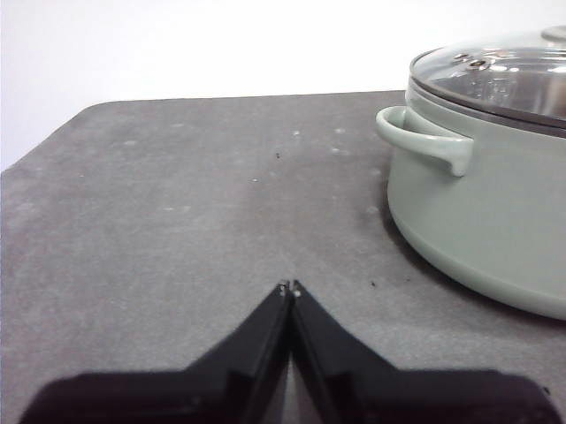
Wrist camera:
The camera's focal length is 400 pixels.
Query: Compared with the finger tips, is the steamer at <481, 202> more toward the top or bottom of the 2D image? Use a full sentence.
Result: The steamer at <481, 202> is nearer the top of the 2D image than the finger tips.
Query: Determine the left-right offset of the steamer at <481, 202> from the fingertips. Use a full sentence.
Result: The horizontal offset in the image from the tool tip to the steamer at <481, 202> is 11.7 centimeters right.
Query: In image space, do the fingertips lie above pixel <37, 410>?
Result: Yes.
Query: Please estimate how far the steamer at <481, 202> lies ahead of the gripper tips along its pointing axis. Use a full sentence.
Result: The forward offset of the steamer at <481, 202> from the gripper's fingertips along the tool axis is 11.7 centimeters.
